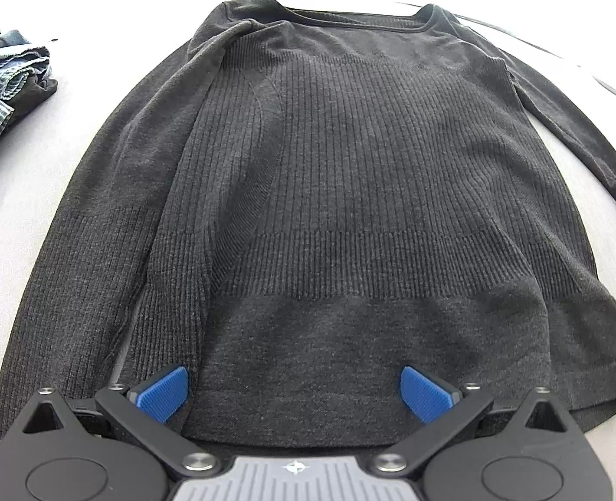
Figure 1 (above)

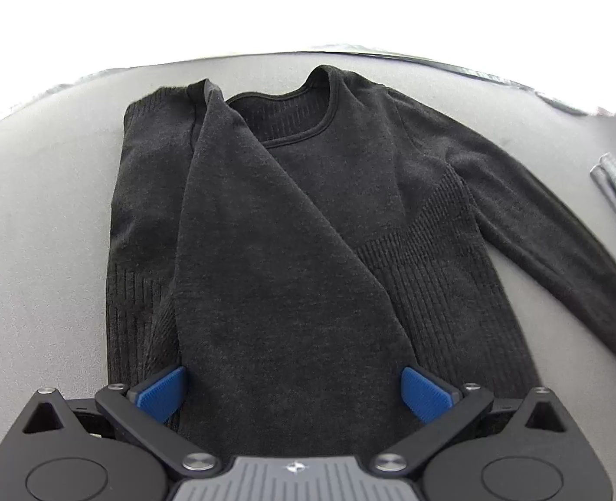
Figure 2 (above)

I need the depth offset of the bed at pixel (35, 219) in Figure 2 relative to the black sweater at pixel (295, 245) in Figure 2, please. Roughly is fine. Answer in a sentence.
Relative to the black sweater at pixel (295, 245) in Figure 2, the bed at pixel (35, 219) in Figure 2 is further back by 32 millimetres.
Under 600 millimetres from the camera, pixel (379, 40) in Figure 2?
yes
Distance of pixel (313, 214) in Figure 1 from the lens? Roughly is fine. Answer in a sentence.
Pixel (313, 214) in Figure 1 is at a depth of 184 millimetres.
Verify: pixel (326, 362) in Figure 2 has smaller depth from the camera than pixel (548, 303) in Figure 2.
yes
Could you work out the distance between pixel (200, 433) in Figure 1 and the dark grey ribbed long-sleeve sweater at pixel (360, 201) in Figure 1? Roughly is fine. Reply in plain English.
Straight-line distance, pixel (200, 433) in Figure 1 to the dark grey ribbed long-sleeve sweater at pixel (360, 201) in Figure 1: 153 millimetres.
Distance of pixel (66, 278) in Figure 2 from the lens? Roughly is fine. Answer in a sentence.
The distance between the lens and pixel (66, 278) in Figure 2 is 175 millimetres.
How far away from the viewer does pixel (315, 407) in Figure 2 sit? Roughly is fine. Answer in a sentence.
The camera is separated from pixel (315, 407) in Figure 2 by 135 millimetres.
